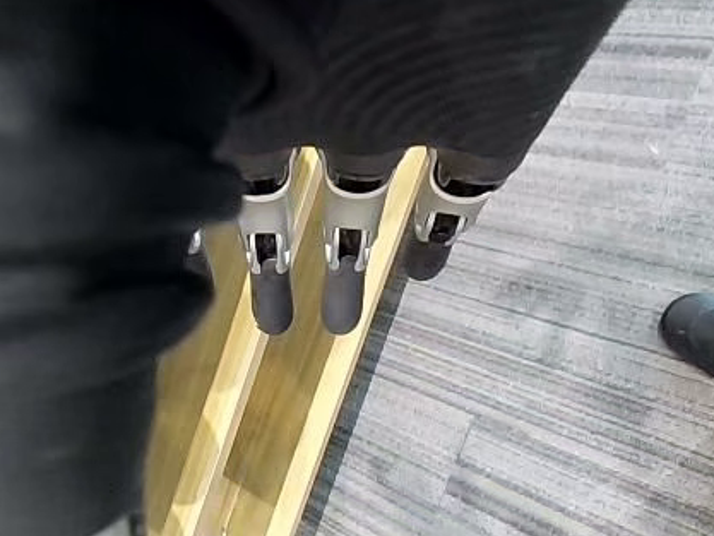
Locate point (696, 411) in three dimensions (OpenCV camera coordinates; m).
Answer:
(0.310, 0.134, 0.483)

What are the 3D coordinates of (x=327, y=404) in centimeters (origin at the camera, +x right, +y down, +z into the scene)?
(-3.2, 15.2, 55.4)

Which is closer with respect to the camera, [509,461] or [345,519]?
[509,461]

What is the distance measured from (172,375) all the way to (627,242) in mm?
455

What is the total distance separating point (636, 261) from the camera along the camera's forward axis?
1.751 feet

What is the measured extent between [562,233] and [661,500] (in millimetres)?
277

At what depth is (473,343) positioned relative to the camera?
0.589 metres

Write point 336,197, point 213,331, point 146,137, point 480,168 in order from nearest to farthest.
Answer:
1. point 146,137
2. point 480,168
3. point 336,197
4. point 213,331

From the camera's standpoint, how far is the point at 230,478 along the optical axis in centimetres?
58.0

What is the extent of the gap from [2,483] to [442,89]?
7.2cm

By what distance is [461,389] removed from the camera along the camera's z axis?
1.909 feet

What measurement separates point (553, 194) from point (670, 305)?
161 mm

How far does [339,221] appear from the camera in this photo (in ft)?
0.498

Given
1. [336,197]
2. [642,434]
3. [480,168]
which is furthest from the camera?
[642,434]

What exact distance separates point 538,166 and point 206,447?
0.455 meters

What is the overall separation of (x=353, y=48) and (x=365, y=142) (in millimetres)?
24

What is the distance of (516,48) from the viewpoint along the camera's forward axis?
70 millimetres

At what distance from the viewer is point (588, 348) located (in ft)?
1.753

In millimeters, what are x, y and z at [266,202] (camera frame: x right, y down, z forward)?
(-23, -16, 129)

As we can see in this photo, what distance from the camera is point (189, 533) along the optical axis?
400mm

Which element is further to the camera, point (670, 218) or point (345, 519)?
point (345, 519)

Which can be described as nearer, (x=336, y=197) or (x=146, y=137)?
(x=146, y=137)

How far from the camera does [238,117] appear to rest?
71 mm
